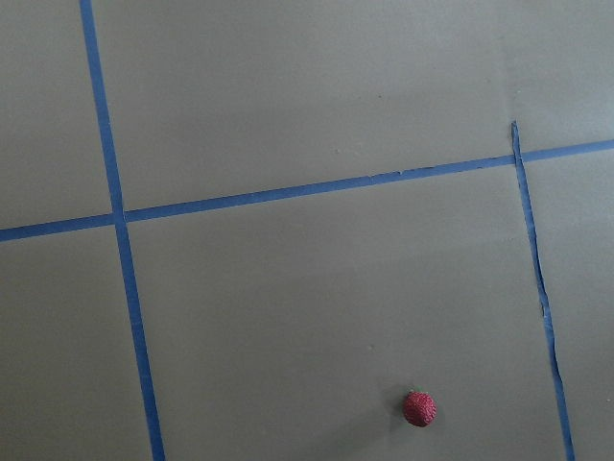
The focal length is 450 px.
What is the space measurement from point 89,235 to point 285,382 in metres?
0.217

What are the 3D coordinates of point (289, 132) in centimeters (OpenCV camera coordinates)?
(-1.7, -9.6, 42.4)

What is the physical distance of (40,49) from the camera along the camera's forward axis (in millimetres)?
385

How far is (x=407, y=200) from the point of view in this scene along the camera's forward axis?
17.50 inches

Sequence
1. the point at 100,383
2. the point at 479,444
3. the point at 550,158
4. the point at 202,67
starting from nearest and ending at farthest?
the point at 100,383, the point at 202,67, the point at 479,444, the point at 550,158

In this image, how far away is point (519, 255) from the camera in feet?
1.529

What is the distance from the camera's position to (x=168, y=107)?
0.404 metres

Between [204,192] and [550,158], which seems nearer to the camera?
[204,192]

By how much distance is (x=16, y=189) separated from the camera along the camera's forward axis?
37.5 centimetres

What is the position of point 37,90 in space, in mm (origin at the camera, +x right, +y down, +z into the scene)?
(-232, -123, 383)

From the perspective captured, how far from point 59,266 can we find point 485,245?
1.319 feet

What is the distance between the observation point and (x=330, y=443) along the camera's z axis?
416 mm

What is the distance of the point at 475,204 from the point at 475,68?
0.143 m

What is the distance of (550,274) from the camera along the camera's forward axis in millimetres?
472

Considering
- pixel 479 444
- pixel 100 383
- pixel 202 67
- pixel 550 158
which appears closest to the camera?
pixel 100 383

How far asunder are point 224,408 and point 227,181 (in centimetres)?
20.5

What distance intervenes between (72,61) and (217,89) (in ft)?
0.412

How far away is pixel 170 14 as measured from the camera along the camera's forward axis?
40.8cm

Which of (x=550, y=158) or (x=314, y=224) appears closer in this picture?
(x=314, y=224)

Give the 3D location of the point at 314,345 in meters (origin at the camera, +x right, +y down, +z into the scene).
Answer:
(0.006, 0.105, 0.418)

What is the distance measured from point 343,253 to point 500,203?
17.7 cm

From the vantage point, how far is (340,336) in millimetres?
424

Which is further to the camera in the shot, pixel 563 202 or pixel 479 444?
pixel 563 202
